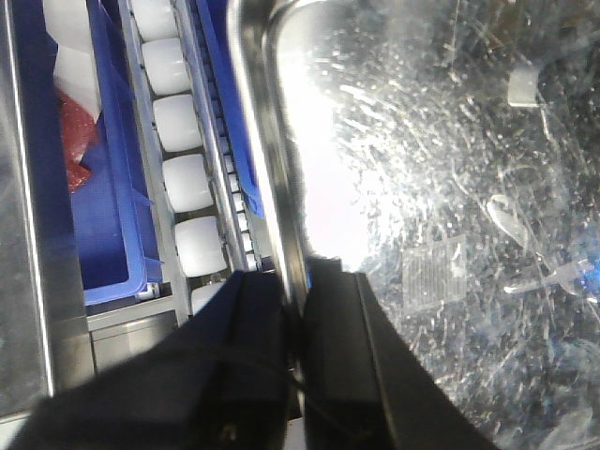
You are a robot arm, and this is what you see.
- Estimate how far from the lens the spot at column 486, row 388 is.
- 18.0cm.
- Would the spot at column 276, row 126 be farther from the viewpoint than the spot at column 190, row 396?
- Yes.
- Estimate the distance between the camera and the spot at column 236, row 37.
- 13.3cm.
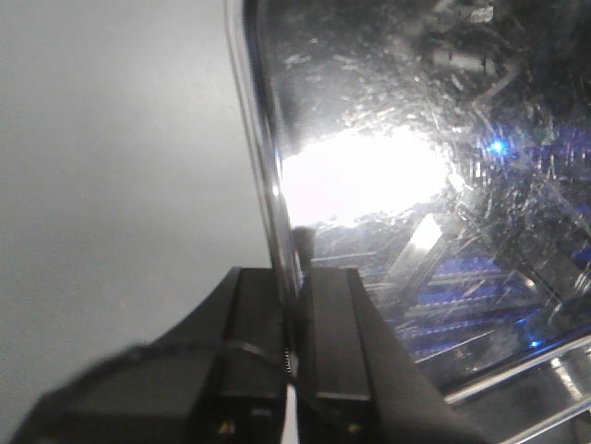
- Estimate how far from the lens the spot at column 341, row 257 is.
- 16.7cm.
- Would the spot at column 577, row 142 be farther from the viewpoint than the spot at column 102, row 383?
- Yes.
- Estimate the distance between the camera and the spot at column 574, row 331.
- 18.9cm.
